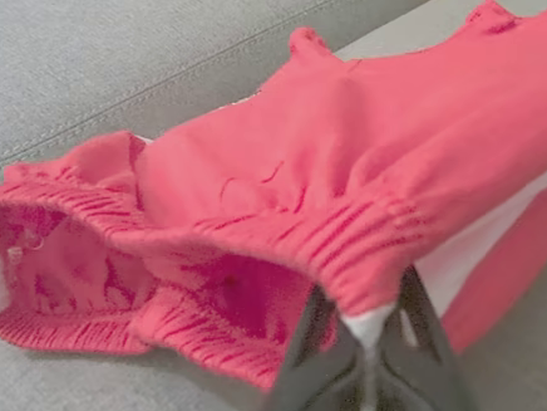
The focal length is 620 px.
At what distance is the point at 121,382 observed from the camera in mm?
199

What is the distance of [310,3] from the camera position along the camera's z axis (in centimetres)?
56.2

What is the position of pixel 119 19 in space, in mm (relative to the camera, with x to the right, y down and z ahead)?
(-122, -150, 522)

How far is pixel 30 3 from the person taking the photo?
55.8 cm

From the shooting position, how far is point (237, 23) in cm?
52.9

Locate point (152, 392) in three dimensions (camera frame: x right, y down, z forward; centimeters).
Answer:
(-3.6, 5.7, 19.3)

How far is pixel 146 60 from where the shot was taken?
0.489 m

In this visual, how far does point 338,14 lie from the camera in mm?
574

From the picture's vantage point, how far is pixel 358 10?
59.1 centimetres

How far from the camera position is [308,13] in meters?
0.556

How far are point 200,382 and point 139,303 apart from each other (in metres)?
0.032

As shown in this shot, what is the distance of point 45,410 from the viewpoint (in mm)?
197

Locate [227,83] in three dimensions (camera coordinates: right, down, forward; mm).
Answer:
(-35, -98, 509)
